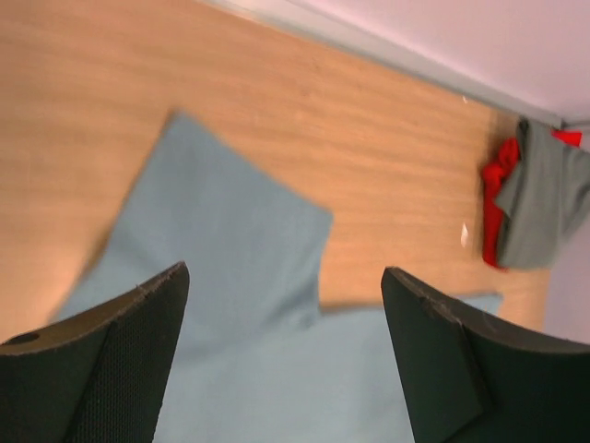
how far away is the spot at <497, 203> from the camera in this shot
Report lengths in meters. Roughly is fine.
It's about 0.51 m away.
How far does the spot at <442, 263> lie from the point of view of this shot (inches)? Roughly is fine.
About 20 in.
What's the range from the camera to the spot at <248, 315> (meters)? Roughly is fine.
About 0.34 m from the camera.
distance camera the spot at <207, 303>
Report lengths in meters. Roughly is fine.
The camera is 0.32 m from the spot at <207, 303>.
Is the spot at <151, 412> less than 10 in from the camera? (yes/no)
yes
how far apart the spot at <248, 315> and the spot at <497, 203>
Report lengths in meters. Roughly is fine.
I'd say 0.39 m.
